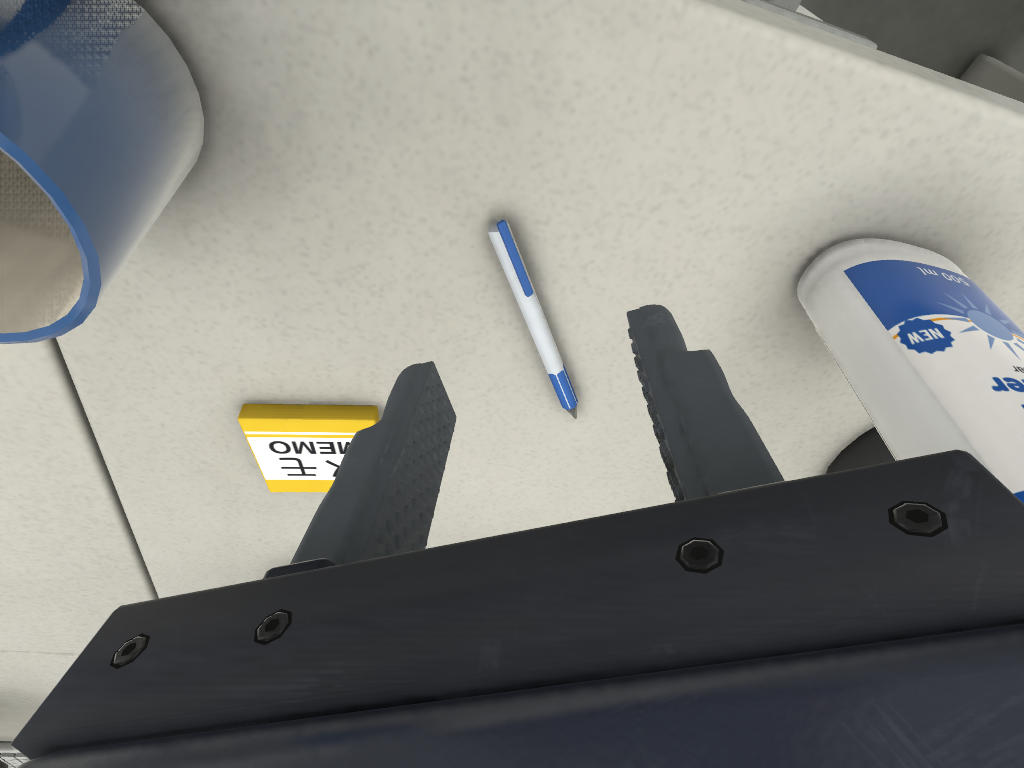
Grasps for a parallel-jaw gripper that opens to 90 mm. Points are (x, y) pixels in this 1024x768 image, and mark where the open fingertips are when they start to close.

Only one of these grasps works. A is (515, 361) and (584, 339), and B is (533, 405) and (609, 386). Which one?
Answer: A

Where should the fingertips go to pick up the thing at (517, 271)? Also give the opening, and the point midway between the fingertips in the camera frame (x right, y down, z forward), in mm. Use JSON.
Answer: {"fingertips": [[510, 338], [571, 321]], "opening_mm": 32, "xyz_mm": [14, -27, 284]}

